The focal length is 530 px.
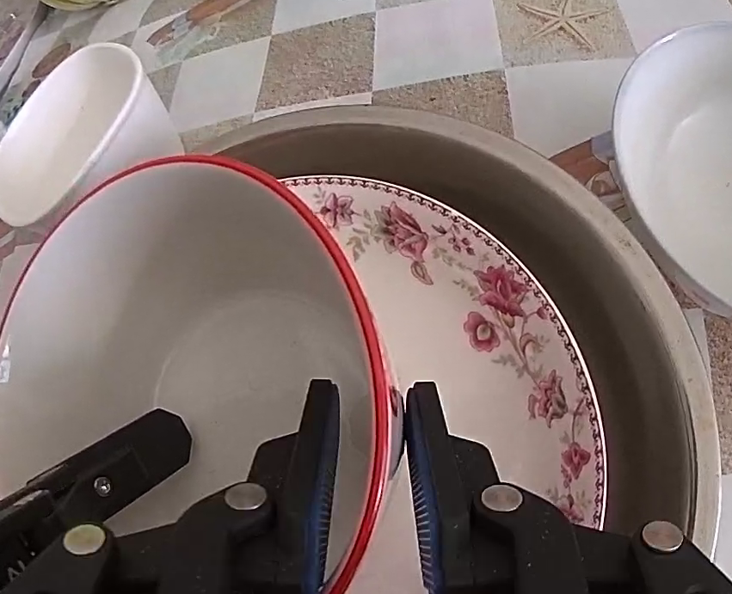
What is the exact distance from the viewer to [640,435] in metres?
0.111

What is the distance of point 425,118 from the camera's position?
153 millimetres

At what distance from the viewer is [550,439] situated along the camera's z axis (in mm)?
128

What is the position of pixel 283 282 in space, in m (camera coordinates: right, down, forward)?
(-0.023, -0.004, 0.144)

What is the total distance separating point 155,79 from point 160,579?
32.7 centimetres

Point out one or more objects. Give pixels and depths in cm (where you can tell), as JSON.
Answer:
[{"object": "white red-rimmed bowl", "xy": [183, 331], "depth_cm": 15.5}, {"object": "steel basin", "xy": [639, 245]}, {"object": "floral plate", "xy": [493, 331], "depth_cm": 14.4}, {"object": "squarish white bowl", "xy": [71, 142], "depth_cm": 28.1}]

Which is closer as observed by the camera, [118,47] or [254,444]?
[254,444]

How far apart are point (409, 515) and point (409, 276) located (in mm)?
71

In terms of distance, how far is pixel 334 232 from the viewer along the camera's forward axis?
0.168 metres

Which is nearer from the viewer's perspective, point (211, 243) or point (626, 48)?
point (211, 243)

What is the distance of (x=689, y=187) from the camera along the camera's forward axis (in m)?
0.161

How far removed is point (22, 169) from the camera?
25.5 centimetres

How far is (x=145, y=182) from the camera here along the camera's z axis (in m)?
0.118

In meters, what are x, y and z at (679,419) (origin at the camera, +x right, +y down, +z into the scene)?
(0.073, 0.030, 0.105)

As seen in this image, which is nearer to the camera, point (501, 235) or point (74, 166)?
point (501, 235)

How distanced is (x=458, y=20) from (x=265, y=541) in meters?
0.257

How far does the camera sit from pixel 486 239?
13.5 centimetres

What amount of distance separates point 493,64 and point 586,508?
0.199 meters
